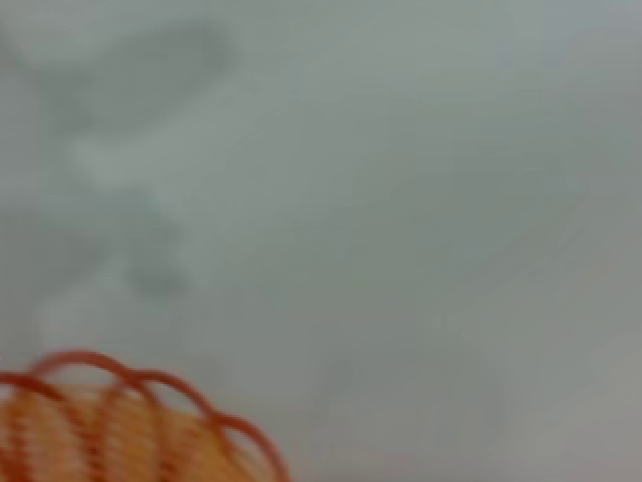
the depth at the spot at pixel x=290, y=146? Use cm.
52.4 cm

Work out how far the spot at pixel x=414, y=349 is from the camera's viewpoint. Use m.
0.434 m

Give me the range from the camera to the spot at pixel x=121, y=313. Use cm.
44.8 cm

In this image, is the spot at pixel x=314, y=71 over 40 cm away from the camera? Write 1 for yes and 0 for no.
1

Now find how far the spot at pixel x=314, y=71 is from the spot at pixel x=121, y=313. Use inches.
6.9 in

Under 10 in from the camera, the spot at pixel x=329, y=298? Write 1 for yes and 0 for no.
0

